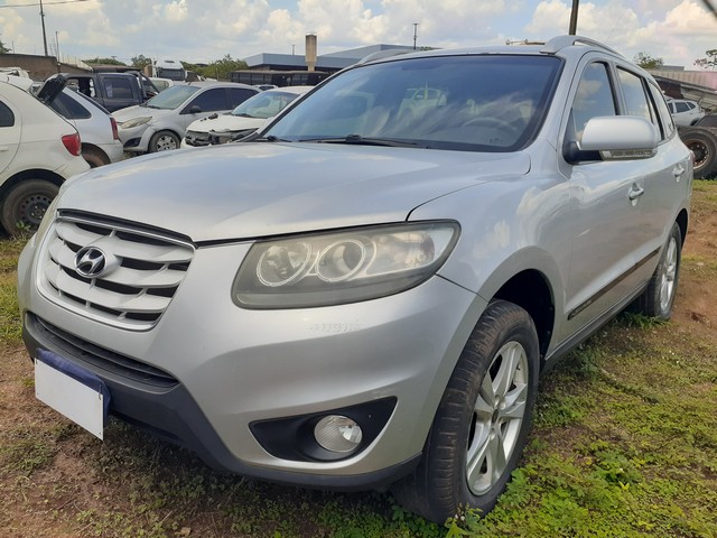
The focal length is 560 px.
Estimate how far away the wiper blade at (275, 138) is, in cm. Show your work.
Endpoints: (255, 138), (291, 141)
Real size ≈ 17.9 cm
Size in the image = √((291 − 255)² + (141 − 138)²) = 36 px
Depth = focal length × real size ÷ size in the image = 560 × 17.9 ÷ 36 = 278.4 cm
